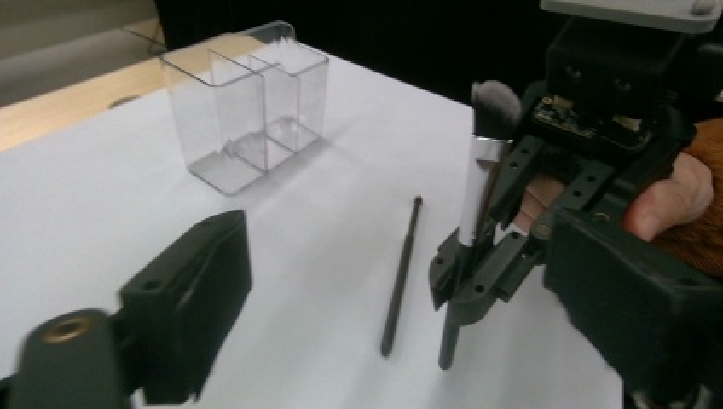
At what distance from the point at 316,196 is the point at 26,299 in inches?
8.00

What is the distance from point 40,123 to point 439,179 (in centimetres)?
40.6

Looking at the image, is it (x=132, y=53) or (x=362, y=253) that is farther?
(x=132, y=53)

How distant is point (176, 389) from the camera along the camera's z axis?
0.216 feet

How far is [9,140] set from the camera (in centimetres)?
34.6

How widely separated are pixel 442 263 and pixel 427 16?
30.69 inches

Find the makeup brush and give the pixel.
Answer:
[478,181]

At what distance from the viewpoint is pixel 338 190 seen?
33.5 centimetres

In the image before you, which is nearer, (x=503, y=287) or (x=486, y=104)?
(x=486, y=104)

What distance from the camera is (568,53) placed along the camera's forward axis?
0.148 meters

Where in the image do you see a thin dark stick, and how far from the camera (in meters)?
(401, 275), 0.272 meters

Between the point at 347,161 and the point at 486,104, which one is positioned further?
the point at 347,161

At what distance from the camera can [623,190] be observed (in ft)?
0.491

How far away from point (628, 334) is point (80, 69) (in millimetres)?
1742

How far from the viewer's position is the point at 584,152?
169 millimetres

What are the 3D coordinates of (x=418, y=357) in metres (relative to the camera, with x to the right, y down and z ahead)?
(0.036, 0.096, 0.234)

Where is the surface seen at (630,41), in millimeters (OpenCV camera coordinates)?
(102, -62, 140)

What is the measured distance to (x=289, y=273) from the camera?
0.265 m

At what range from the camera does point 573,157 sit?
17.2 centimetres
